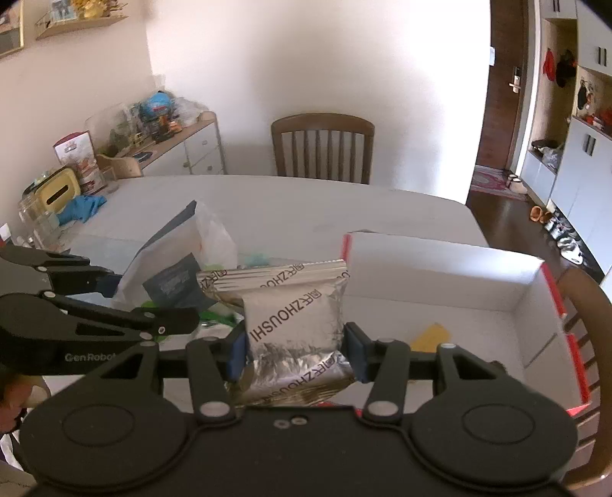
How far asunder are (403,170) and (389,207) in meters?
0.825

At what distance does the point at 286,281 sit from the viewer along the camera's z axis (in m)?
0.140

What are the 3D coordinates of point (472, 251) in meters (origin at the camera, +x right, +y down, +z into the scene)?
(0.212, -0.012, 0.306)

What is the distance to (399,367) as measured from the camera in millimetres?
77

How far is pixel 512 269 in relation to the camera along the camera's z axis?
11.82 inches

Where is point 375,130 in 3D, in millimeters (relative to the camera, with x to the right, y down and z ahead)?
(342, -598, 1168)

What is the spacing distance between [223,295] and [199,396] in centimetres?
8.2

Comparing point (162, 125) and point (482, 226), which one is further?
point (482, 226)

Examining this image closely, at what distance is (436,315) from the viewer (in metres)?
0.363

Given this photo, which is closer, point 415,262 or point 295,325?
point 295,325

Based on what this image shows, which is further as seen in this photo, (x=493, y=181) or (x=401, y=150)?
(x=493, y=181)

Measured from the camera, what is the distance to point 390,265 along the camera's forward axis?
0.351 metres

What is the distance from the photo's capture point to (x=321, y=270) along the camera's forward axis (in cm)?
14.6

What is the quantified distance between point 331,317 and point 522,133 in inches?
125.57

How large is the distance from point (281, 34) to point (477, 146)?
102.5 centimetres

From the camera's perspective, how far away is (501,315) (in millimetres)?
343

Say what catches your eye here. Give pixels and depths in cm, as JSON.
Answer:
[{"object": "silver foil pouch", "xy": [295, 321], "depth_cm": 13.0}, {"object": "cluttered sideboard", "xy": [161, 141], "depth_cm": 103.2}, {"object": "box", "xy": [440, 275], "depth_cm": 34.1}]

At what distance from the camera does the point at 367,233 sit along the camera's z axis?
1.084 feet
